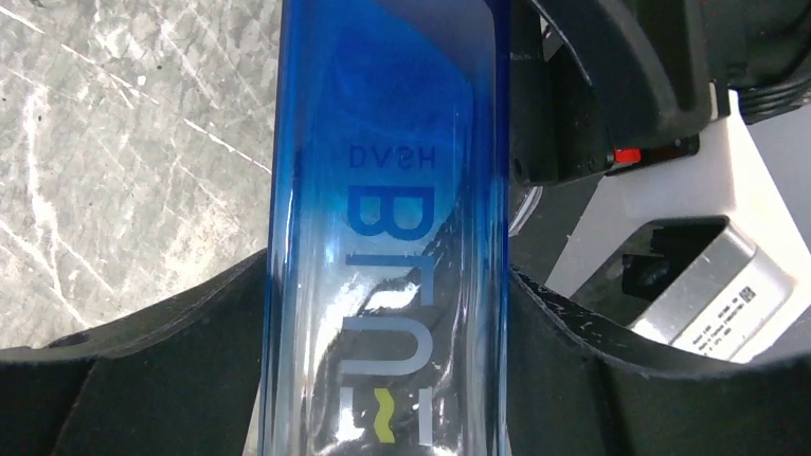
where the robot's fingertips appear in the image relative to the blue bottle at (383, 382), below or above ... above
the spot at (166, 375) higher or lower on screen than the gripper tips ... lower
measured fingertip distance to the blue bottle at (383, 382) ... 4.4cm
